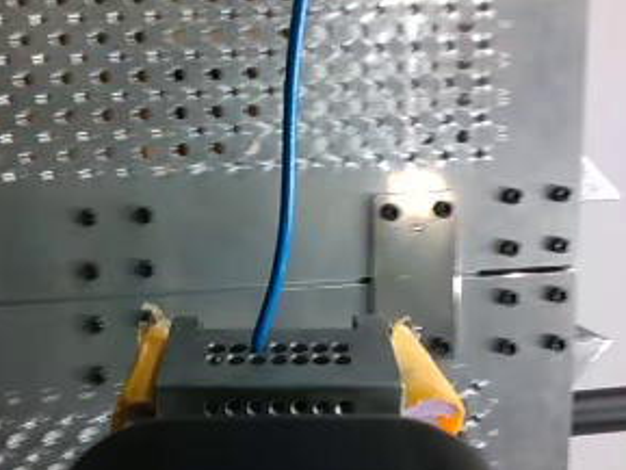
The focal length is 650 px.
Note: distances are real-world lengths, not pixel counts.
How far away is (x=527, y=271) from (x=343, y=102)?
0.489 ft

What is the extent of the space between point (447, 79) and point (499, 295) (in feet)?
0.43

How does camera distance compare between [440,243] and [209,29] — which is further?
[440,243]

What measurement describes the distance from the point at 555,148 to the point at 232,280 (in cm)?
20.2

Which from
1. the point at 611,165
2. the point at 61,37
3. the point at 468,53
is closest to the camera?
the point at 61,37

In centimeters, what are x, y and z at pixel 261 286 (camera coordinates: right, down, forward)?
(-3.0, 3.0, 37.2)

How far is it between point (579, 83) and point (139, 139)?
251mm

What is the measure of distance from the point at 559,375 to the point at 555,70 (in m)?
0.18

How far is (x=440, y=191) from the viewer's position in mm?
381

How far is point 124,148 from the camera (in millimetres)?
352

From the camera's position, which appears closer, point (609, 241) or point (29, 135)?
point (29, 135)

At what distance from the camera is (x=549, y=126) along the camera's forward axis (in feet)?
1.28

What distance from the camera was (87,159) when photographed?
349mm

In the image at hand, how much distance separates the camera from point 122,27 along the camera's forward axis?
1.133 feet

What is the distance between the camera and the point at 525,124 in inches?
15.23

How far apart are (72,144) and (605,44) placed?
313mm

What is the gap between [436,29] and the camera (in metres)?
0.37

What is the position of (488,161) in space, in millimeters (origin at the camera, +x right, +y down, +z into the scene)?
(100, -42, 386)

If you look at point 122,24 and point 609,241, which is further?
point 609,241

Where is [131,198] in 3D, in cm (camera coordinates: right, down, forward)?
(-10.1, -2.0, 35.5)

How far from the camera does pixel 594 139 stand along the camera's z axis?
1.353ft

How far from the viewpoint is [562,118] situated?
1.279 ft

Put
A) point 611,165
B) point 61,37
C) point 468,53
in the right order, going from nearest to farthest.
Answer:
point 61,37 → point 468,53 → point 611,165
